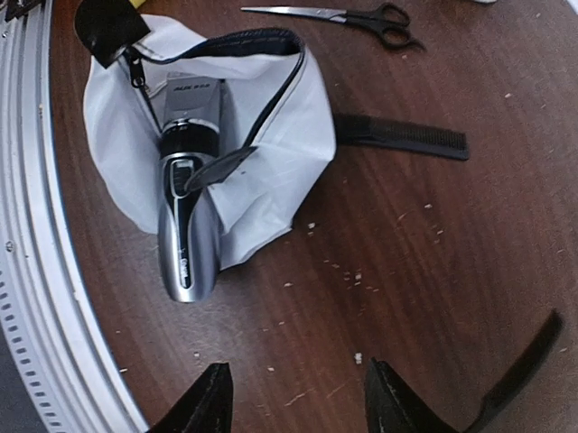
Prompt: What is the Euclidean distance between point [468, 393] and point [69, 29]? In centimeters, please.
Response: 52.6 cm

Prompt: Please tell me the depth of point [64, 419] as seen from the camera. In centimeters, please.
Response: 18.5 cm

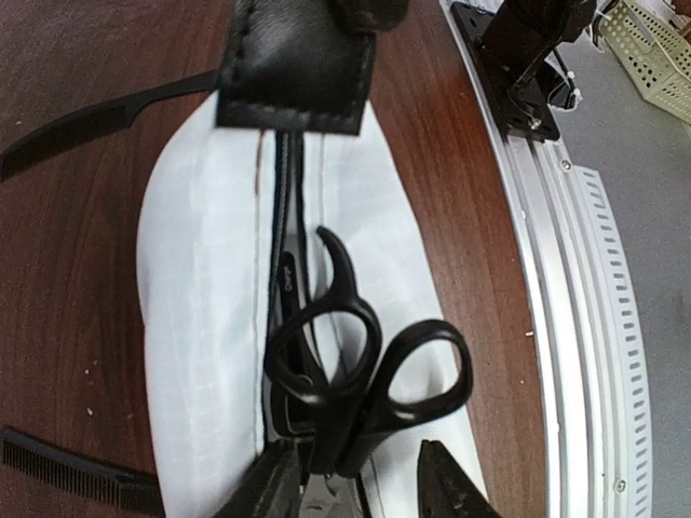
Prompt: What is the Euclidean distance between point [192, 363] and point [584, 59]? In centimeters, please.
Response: 56.1 cm

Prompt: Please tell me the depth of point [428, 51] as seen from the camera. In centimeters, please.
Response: 29.4 cm

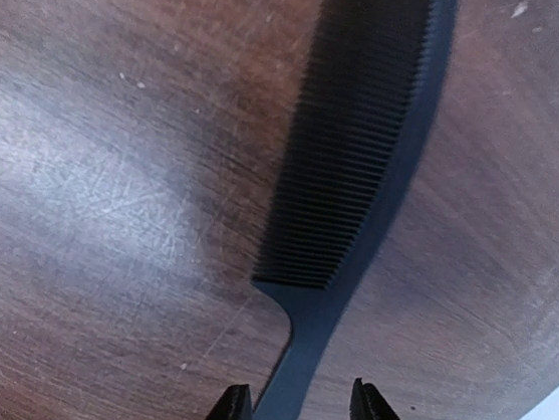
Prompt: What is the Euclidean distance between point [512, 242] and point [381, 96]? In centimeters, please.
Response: 7.5 cm

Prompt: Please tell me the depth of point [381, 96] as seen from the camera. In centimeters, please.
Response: 7.7 cm

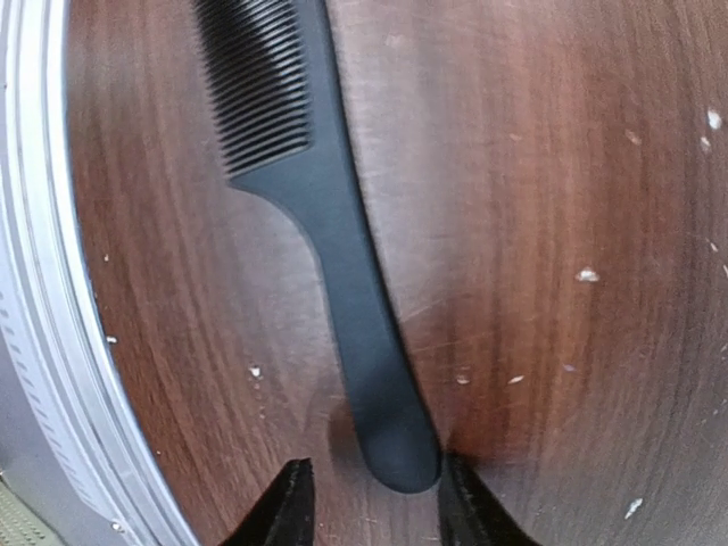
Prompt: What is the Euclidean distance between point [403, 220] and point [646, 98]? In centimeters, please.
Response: 5.7 cm

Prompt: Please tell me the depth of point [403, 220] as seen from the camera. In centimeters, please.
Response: 7.9 cm

